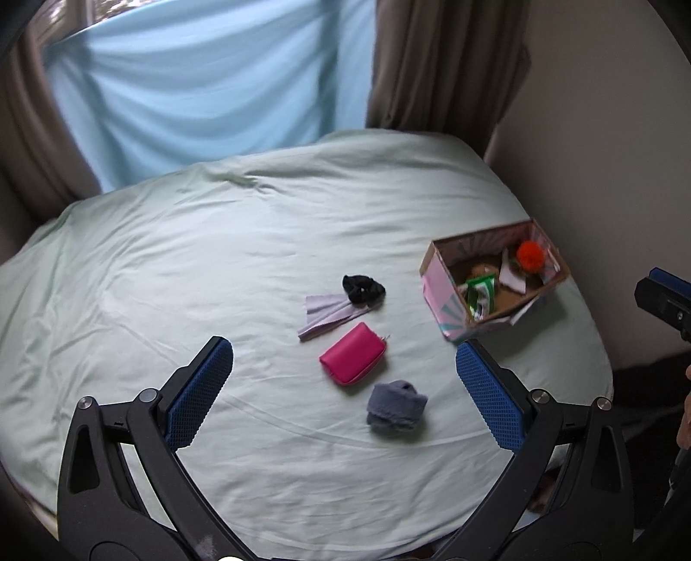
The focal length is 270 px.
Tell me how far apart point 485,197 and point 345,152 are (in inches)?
17.30

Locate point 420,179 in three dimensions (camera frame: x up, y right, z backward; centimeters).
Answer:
(26.1, 21.6, -72.0)

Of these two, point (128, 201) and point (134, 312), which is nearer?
point (134, 312)

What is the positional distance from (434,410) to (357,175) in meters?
0.605

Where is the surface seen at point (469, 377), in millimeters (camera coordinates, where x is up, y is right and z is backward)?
(-46, 53, -99)

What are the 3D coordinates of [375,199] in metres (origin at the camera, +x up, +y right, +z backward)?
(0.182, 0.078, -0.668)

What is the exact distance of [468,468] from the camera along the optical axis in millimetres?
318

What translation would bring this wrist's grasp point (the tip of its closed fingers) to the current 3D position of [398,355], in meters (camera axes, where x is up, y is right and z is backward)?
(-0.117, 0.094, -0.321)

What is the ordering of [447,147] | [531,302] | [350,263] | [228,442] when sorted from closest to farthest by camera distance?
[228,442] → [531,302] → [350,263] → [447,147]

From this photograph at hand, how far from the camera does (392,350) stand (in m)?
0.456

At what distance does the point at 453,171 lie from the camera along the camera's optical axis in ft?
2.472

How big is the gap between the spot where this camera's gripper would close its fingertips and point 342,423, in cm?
32.7

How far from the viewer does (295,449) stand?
0.347 m

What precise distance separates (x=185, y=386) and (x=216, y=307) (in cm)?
45.9

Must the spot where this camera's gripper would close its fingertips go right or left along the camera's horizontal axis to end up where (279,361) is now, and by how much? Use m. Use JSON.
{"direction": "left", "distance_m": 0.114}

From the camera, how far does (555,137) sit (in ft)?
2.134

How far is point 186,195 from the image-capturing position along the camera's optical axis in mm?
660

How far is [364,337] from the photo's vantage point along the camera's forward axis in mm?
439

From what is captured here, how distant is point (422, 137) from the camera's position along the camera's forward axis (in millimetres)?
801

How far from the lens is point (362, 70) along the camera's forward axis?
809 mm

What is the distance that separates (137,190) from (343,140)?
72.2 cm

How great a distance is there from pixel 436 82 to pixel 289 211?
2.299 feet

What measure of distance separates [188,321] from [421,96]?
91.7 cm

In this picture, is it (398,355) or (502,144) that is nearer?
(398,355)

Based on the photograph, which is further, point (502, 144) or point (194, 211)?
point (502, 144)

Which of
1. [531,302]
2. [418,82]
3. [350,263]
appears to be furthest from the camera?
[418,82]

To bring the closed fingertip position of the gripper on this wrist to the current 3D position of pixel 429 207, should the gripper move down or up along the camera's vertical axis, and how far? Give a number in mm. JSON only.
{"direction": "up", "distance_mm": 199}
